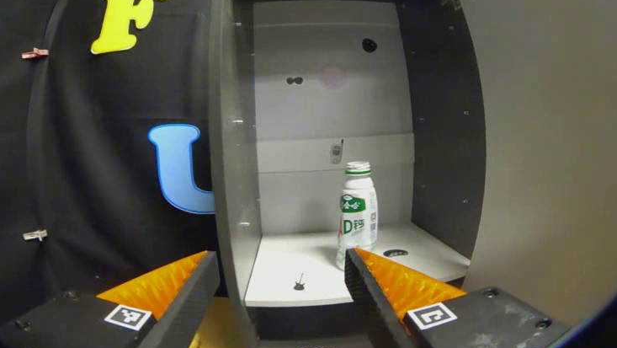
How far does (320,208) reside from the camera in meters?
0.580

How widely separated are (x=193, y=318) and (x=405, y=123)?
571 mm

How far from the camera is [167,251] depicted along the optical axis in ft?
2.403

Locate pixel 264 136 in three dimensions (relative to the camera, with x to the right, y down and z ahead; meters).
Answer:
(-0.091, -0.088, 0.547)

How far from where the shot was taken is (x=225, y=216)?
278mm

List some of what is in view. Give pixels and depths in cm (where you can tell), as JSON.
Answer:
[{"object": "white bottle", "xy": [359, 214], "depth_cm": 39.2}, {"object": "grey cabinet", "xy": [236, 98]}]

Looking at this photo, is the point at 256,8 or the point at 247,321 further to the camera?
the point at 256,8

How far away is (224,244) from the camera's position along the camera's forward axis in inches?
11.23

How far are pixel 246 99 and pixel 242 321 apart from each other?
38.8 centimetres

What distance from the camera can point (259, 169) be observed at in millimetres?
557

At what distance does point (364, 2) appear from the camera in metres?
0.511

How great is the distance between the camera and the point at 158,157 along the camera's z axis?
26.63 inches

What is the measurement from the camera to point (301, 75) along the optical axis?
53.2cm

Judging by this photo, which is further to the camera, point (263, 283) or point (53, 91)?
point (53, 91)

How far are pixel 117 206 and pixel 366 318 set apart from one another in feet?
2.736

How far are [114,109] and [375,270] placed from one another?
0.822 metres

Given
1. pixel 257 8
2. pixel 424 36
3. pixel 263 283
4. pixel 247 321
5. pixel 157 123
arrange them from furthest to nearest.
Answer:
1. pixel 157 123
2. pixel 257 8
3. pixel 424 36
4. pixel 263 283
5. pixel 247 321

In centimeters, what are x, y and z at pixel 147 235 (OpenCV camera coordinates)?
(-48.3, 24.1, 71.2)
